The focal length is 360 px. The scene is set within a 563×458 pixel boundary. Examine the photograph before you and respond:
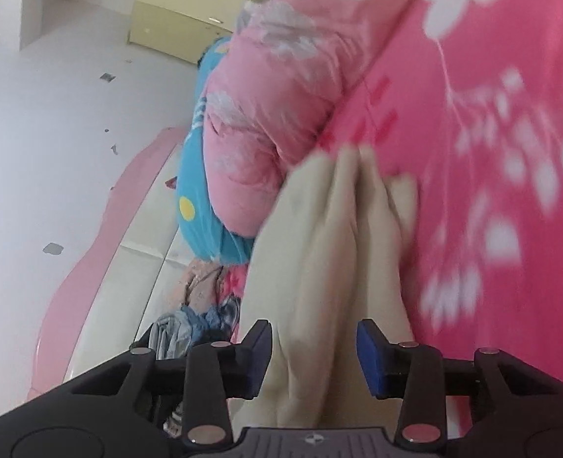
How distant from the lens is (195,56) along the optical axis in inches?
87.40

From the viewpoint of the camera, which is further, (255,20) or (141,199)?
(141,199)

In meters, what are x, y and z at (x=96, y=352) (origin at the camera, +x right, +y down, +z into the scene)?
(-0.630, 0.405, 1.078)

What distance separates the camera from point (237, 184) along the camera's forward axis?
0.672m

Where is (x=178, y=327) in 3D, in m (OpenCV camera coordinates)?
(-0.250, 0.234, 0.845)

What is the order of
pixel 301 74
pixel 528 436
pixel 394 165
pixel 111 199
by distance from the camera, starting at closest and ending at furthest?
pixel 528 436 → pixel 394 165 → pixel 301 74 → pixel 111 199

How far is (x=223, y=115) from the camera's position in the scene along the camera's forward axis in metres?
0.637

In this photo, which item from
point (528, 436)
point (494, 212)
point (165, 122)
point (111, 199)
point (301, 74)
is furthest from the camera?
point (165, 122)

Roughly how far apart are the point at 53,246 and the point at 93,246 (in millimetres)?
190

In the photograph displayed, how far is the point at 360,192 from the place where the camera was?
0.253 m

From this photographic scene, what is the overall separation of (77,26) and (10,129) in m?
1.198

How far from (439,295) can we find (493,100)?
0.403ft

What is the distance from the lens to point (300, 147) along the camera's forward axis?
61.7 cm

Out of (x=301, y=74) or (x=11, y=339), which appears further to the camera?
(x=11, y=339)

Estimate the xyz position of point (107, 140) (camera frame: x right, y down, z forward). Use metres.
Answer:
(-0.886, -0.450, 1.685)

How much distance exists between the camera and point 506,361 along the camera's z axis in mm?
76

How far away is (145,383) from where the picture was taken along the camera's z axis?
0.073m

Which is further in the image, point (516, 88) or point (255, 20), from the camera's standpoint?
point (255, 20)

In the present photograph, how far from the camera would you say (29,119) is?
1589 millimetres

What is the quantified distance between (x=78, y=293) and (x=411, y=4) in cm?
131.7

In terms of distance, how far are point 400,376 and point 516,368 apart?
0.097ft

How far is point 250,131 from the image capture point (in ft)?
2.088

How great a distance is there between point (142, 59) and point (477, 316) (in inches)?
100.13
